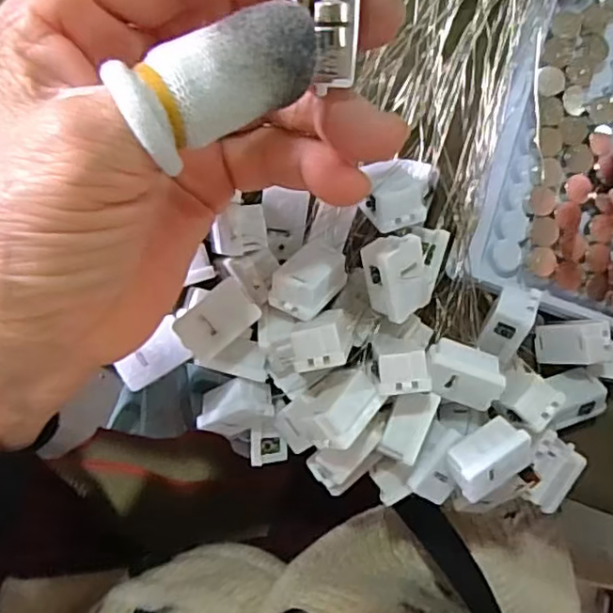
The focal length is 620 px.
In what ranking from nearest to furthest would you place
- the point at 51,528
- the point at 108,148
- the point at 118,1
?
the point at 108,148, the point at 118,1, the point at 51,528

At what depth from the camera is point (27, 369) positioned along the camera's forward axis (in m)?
0.162

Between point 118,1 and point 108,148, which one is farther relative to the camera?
point 118,1

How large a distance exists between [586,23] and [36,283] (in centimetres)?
22.6

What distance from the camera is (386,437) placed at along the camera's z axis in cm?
21.3

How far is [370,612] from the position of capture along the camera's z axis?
0.884 ft

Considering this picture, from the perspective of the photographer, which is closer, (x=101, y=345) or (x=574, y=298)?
(x=101, y=345)

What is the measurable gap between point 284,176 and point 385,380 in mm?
70

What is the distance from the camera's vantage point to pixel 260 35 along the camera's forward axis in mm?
138

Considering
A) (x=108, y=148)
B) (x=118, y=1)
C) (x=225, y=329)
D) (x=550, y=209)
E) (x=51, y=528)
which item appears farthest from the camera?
(x=51, y=528)

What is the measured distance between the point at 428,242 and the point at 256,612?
0.168m

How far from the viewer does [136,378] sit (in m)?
0.218

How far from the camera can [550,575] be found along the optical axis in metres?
0.360

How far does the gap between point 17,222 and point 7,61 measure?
0.137ft

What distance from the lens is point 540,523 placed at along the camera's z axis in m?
0.355

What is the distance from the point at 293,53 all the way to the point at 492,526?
0.966 feet

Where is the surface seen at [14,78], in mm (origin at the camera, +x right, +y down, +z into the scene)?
(-68, -53, 145)

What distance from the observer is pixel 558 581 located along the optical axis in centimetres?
36.4

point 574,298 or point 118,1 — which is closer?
point 118,1

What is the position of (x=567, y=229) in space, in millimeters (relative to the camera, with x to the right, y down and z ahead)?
(100, -30, 242)

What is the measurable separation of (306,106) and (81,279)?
7.3cm

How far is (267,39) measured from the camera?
5.43 inches

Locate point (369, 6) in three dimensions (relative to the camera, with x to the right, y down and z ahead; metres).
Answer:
(0.016, -0.077, 0.160)
